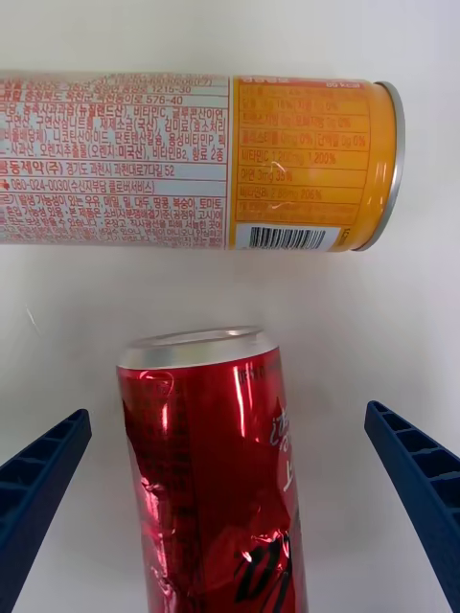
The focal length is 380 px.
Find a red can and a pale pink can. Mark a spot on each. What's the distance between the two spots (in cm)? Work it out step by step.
Red can: at (216, 469), depth ≈ 10.0 cm
Pale pink can: at (192, 164), depth ≈ 9.7 cm
Difference across the image ≈ 8.1 cm
Depth difference = 10.0 − 9.7 = 0.3 cm
Total distance = √(difference across the image² + depth difference²) = √(8.1² + 0.3²) = 8.1 cm
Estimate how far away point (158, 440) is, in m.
0.10
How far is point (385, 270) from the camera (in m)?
0.15
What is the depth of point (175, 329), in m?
0.15
